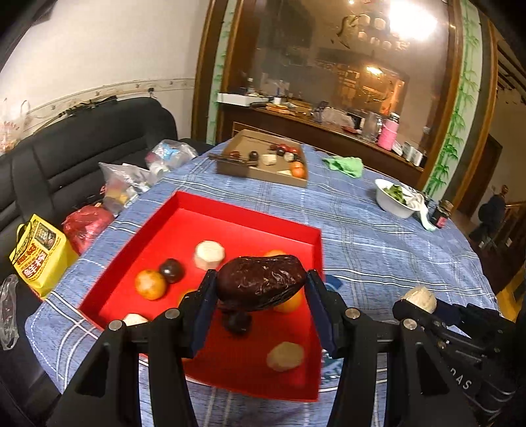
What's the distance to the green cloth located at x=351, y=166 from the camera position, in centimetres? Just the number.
61.5
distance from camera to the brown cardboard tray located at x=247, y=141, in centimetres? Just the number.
64.2
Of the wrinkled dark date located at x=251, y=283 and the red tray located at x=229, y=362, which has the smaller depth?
wrinkled dark date
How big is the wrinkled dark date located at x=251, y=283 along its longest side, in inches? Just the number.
1.9
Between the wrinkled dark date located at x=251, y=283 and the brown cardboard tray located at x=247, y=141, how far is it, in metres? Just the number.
0.623
